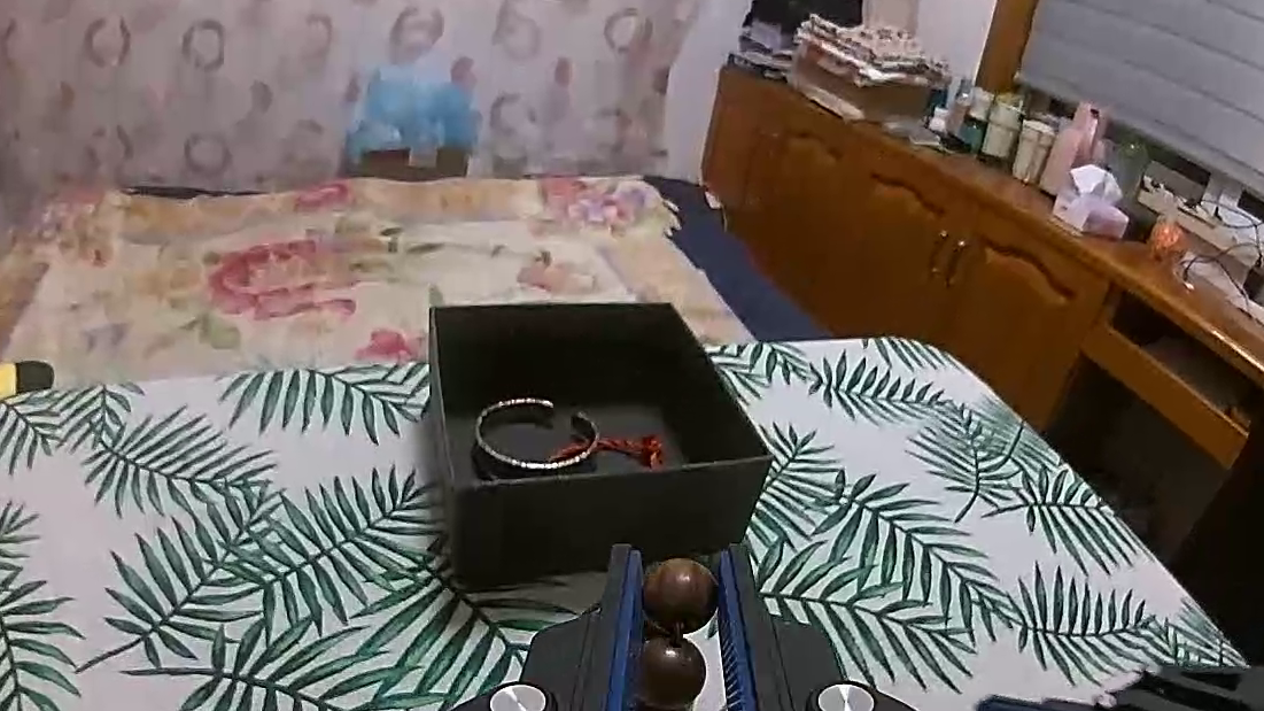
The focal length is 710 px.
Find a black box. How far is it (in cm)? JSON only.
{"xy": [640, 373], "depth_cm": 38.3}
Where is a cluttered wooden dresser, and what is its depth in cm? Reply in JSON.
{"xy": [883, 233], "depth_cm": 165.5}
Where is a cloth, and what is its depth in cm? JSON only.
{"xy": [149, 586], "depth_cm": 22.0}
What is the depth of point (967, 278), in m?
1.436
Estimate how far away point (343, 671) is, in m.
0.222
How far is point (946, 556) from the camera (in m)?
0.339
